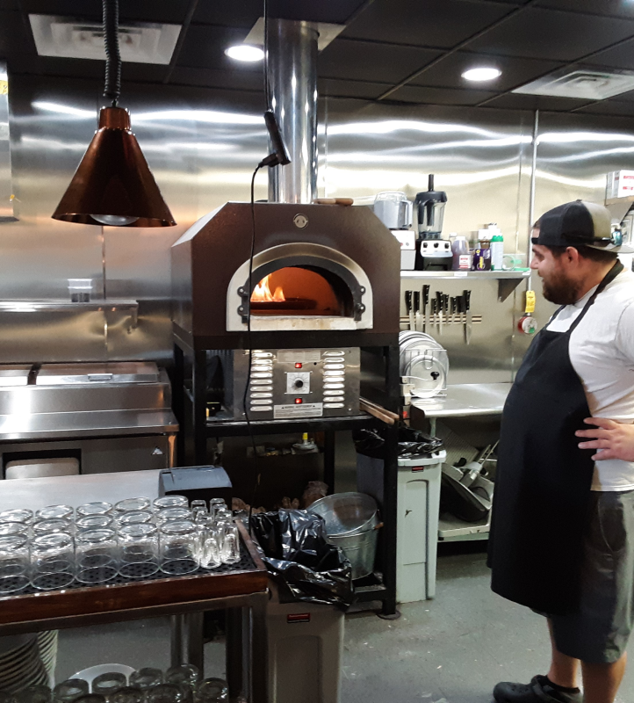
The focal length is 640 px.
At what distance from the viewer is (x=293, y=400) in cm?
275

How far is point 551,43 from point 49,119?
2.59 meters

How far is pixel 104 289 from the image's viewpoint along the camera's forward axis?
12.0 ft

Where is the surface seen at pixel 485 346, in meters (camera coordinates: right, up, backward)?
(1.12, 0.03, -4.24)

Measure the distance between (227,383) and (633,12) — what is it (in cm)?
227

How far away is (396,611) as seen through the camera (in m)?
2.98

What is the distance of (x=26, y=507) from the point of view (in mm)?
1771

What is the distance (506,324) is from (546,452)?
232cm

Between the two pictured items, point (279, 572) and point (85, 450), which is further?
point (85, 450)

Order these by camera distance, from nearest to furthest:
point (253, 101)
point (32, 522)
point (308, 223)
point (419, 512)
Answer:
point (32, 522)
point (308, 223)
point (419, 512)
point (253, 101)

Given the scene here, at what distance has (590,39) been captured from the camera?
2.89 metres

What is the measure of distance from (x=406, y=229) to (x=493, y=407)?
114cm

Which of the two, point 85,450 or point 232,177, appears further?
point 232,177

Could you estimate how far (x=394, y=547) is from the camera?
2854 millimetres

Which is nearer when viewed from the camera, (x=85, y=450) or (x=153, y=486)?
(x=153, y=486)

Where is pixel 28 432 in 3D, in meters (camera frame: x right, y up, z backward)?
(-1.28, -0.36, -2.84)

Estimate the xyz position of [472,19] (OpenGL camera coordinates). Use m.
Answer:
(0.65, 1.38, -2.66)

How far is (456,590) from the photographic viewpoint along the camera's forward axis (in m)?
3.20

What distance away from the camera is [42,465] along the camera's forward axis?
2893 millimetres

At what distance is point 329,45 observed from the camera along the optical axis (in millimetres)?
2994

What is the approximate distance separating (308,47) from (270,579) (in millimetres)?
2214

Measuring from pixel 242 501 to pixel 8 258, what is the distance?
72.7 inches

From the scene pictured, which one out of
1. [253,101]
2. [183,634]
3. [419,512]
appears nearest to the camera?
[183,634]
